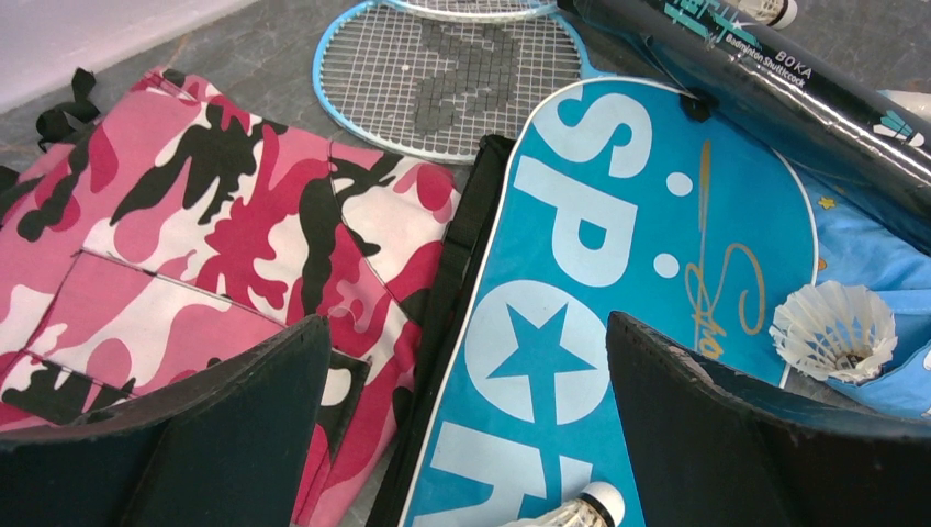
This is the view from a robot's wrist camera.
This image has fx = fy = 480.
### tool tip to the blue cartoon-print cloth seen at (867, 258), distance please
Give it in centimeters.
Distance is 35.1 centimeters.

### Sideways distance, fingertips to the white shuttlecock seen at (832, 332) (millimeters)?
For the white shuttlecock seen at (832, 332): 237 millimeters right.

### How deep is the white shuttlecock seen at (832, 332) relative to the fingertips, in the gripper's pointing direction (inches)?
The white shuttlecock seen at (832, 332) is 3.1 inches ahead.

